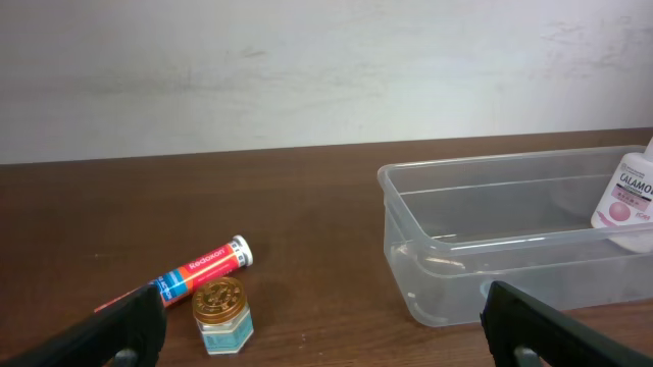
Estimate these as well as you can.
Up or down: where is the bottle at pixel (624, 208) in the image relative to the small gold-lidded jar? Answer: up
In this wrist-camera shot, is the bottle to the right or the left of the container at pixel (488, 214)? Answer: right
With the small gold-lidded jar as the goal, is the required motion of the bottle to the left or to the right in the image? Answer: left
If the gripper picked up the small gold-lidded jar, would it bring it closer to the camera or farther from the camera to place it at the container at pixel (488, 214)? Answer: farther
Assess: does a 0.5 metres forward motion of the gripper leave the fingertips short of the bottle? True or false? Answer: false
Using the small gold-lidded jar as the anchor, which vertical direction in the image is the container at pixel (488, 214)? Answer up or down. Answer: up
